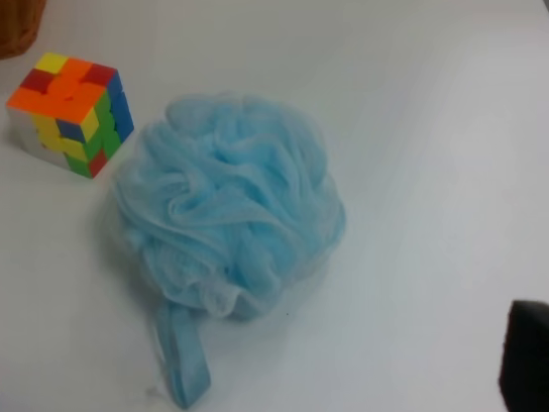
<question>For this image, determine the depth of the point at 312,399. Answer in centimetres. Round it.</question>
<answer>30 cm</answer>
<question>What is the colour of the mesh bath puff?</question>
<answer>Light blue</answer>
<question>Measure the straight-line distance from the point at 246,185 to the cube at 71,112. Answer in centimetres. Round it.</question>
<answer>12 cm</answer>
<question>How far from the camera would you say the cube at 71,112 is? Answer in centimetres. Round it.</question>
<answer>35 cm</answer>
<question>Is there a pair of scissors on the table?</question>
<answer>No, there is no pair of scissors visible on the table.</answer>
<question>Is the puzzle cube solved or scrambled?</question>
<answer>The puzzle cube is scrambled.</answer>
